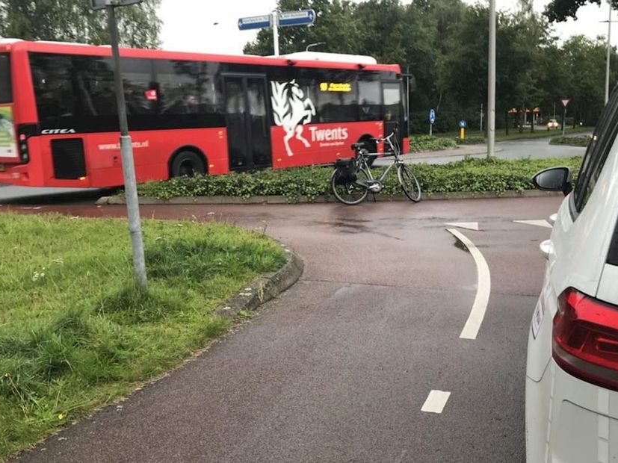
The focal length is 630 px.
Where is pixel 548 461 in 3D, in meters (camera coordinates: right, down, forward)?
(0.68, 0.65, 1.74)

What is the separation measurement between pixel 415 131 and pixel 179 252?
192 feet

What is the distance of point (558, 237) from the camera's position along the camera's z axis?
2632 millimetres

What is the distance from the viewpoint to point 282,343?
186 inches

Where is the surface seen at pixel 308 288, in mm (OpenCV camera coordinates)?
(-5, 575, 6349)

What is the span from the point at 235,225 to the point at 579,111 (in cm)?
7391

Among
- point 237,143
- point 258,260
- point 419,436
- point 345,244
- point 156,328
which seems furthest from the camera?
point 237,143

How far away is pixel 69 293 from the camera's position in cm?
567

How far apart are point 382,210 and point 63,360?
8206 mm

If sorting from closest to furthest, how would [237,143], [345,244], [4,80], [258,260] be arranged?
[258,260], [345,244], [4,80], [237,143]

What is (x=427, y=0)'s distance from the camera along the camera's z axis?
242ft

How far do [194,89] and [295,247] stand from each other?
8069 mm

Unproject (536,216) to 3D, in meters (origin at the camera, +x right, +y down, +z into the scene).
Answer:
(3.82, -0.24, 10.41)

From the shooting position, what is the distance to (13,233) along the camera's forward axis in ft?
28.5

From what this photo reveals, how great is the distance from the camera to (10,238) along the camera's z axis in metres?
8.39

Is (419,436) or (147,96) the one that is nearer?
(419,436)

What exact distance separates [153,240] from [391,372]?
415 centimetres

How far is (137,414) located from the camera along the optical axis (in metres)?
3.66

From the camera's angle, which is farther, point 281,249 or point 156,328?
point 281,249

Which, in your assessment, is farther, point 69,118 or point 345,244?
point 69,118

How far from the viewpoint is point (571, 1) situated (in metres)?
22.2

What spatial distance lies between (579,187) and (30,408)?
3.16 m

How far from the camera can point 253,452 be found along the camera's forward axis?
320 cm
